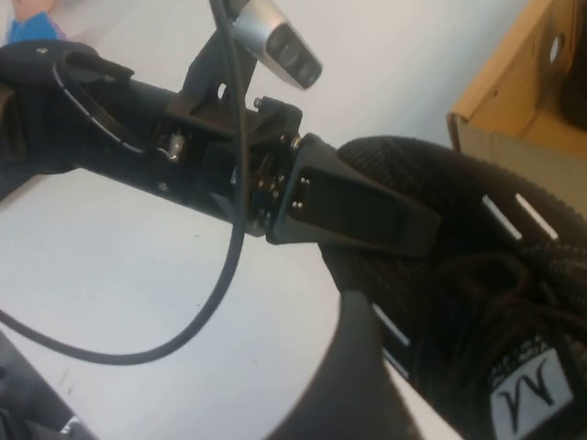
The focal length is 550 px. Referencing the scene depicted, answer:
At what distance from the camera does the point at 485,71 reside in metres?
0.442

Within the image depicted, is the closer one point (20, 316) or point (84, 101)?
point (84, 101)

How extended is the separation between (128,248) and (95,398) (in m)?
0.173

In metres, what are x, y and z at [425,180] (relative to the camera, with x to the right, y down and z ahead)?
(0.066, -0.022, 0.263)

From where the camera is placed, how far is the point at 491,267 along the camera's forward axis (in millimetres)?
239

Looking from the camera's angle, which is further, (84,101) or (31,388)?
(31,388)

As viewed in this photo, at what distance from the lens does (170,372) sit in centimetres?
54.1

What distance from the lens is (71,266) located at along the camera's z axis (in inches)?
26.42

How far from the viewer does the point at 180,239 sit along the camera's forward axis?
628 mm

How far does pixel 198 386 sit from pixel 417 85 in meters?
0.396

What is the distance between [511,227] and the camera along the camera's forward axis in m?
0.242

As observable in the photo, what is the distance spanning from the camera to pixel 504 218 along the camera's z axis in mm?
244

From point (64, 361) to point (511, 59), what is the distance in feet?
1.716

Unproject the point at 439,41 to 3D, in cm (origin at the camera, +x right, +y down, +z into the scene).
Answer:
(17.8, -21.3, 64.1)

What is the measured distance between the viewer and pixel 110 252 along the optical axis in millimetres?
658

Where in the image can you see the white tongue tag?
(532,394)

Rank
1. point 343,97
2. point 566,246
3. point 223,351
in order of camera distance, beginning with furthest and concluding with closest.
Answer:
point 343,97, point 223,351, point 566,246

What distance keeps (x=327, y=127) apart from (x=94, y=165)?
0.373m
